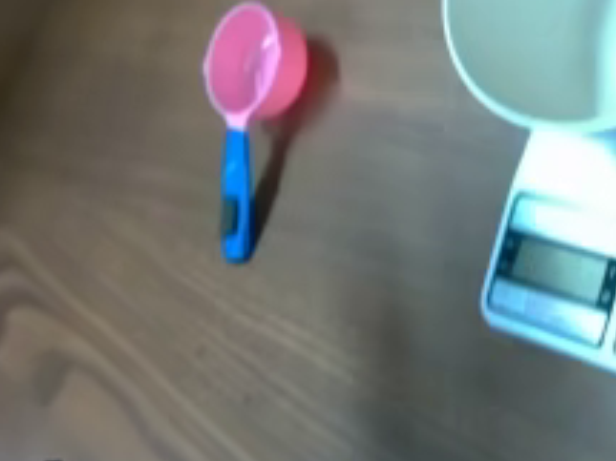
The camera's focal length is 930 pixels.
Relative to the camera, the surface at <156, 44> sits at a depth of 79.3 cm.
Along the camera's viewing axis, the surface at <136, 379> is 65.8 cm out.
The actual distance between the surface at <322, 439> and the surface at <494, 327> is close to 12.2 cm.
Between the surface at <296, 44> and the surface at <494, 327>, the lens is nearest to the surface at <494, 327>.
